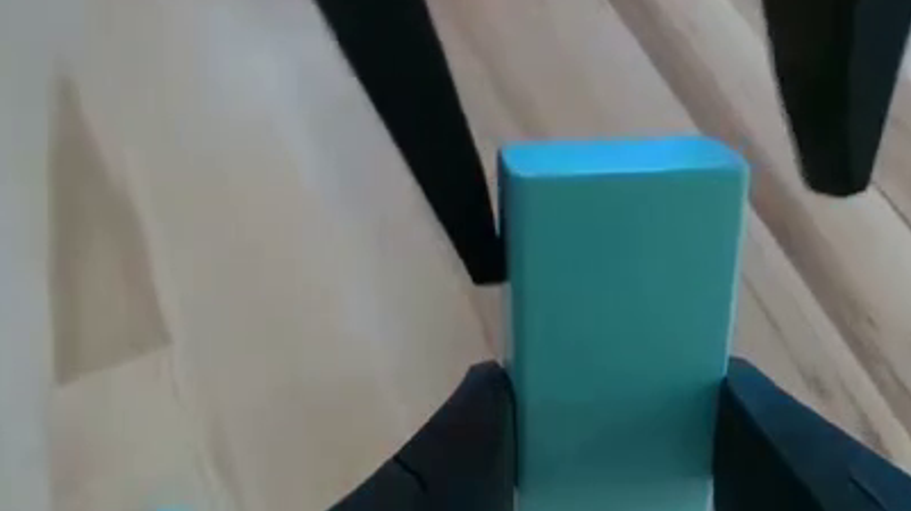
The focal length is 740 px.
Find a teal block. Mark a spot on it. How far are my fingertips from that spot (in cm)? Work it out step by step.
Where the fingertips would meet: pixel (608, 394), depth ≈ 10.9 cm
Teal block: pixel (619, 207), depth ≈ 9.1 cm
Forward = object depth − fingertip depth = 9.1 − 10.9 = -1.8 cm
Right of the fingertips ≈ 0.0 cm
Down from the fingertips ≈ -2.6 cm
Distance = √(forward² + right² + down²) = √((-1.8)² + 0.0² + (-2.6)²) = 3.2 cm
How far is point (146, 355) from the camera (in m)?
0.22
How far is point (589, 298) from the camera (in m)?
0.10
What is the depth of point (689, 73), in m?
0.28
